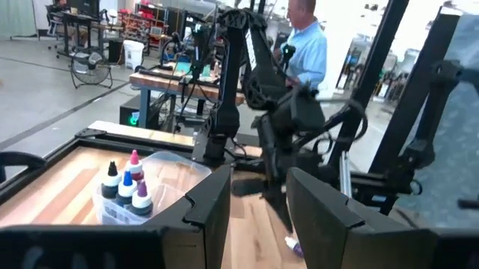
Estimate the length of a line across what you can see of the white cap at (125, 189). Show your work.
Physical size ≈ 3.0 cm
Endpoints: (118, 192), (137, 186)
Size in pixels = sqrt((137 - 118)^2 + (192 - 186)^2) = 20 px
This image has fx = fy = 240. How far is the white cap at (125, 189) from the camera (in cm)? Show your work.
Distance from the camera = focal length * physical size / size in pixels = 240 * 3.0 / 20 = 36.0 cm
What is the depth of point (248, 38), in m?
0.527
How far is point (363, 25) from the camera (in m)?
3.938
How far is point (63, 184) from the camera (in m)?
0.508
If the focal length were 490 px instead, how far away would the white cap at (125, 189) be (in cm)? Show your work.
Distance from the camera = focal length * physical size / size in pixels = 490 * 3.0 / 20 = 73.5 cm
